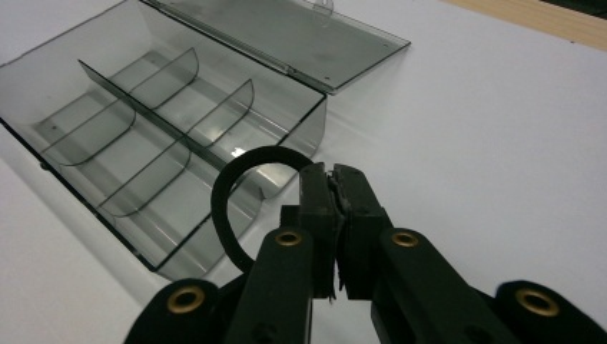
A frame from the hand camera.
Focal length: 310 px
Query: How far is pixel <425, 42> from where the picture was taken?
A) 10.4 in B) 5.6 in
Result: A
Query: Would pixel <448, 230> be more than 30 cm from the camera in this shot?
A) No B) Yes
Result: A
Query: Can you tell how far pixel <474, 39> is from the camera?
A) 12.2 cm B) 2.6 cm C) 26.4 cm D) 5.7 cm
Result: C
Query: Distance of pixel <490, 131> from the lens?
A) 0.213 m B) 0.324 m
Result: A
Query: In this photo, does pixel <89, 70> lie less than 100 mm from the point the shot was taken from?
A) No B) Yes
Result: A
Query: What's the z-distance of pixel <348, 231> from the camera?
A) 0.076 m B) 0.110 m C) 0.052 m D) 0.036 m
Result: A
